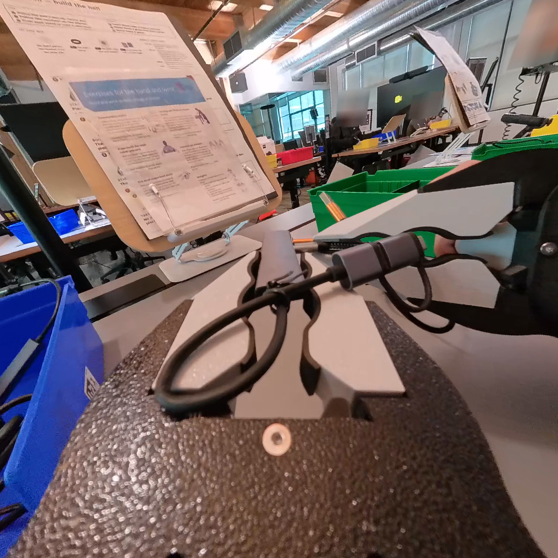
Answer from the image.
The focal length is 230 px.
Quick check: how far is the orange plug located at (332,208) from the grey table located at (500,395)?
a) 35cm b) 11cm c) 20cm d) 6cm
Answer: c
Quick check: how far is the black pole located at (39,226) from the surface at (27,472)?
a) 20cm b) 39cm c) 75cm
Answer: c
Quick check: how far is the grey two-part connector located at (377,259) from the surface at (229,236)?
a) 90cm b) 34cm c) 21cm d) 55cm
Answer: d
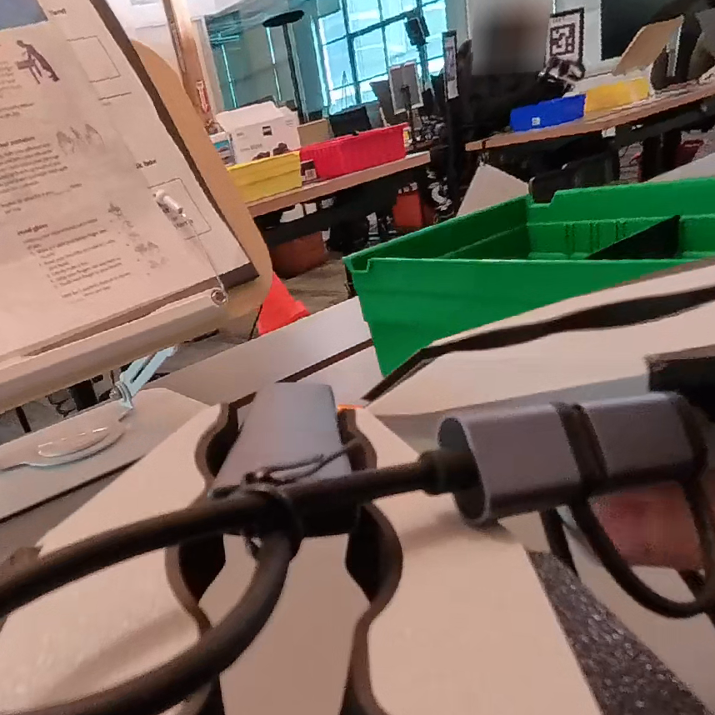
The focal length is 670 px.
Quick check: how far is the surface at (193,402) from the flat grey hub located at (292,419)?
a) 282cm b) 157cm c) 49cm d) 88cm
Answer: c
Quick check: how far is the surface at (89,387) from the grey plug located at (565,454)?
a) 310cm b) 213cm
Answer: b
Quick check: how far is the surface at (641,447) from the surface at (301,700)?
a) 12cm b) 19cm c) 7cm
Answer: b
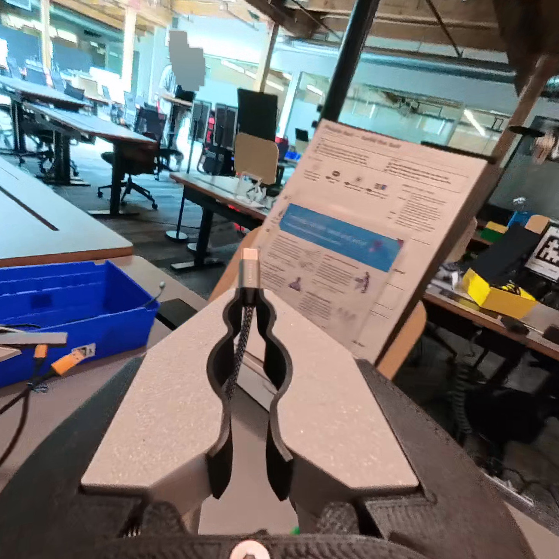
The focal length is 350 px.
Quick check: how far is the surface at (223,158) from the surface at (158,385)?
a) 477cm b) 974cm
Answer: a
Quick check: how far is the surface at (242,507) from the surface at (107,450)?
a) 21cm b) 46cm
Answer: b
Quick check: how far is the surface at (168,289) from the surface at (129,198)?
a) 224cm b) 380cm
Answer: b
